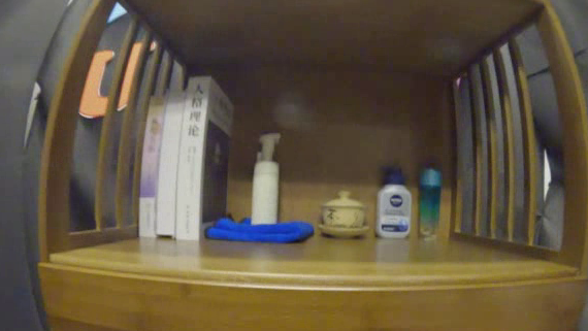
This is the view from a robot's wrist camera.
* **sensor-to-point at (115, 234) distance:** 0.38 metres.
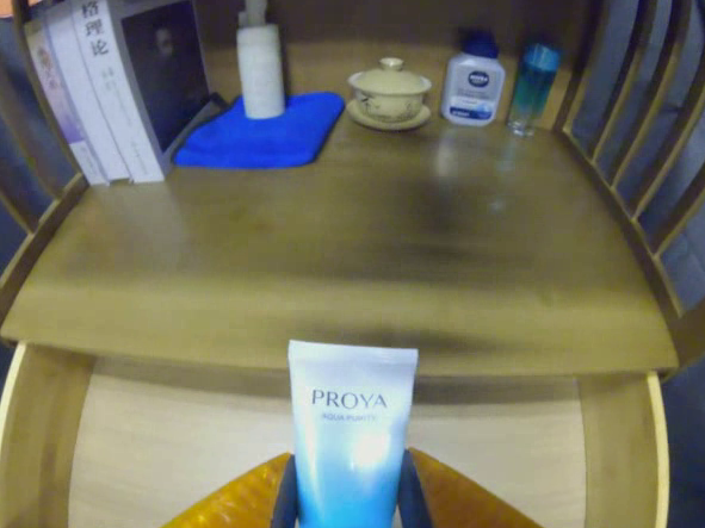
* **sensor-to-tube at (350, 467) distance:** 0.11 metres.
